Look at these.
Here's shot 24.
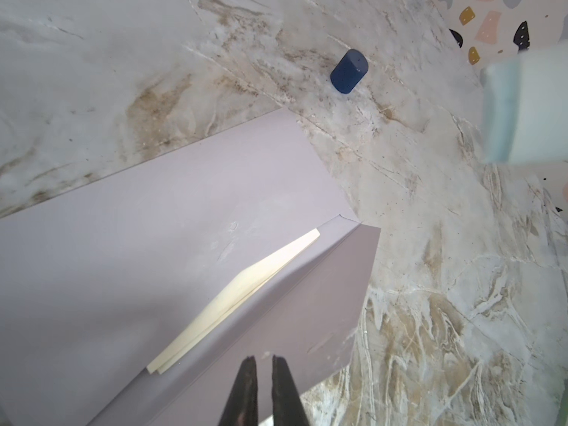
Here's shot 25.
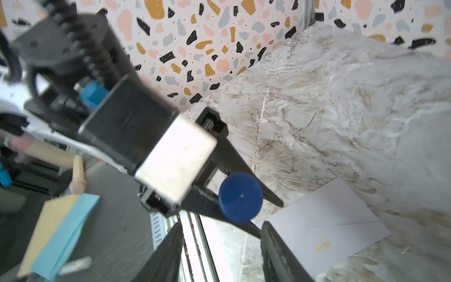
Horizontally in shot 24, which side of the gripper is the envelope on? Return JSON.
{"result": "left"}
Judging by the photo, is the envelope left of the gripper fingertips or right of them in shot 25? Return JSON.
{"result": "right"}
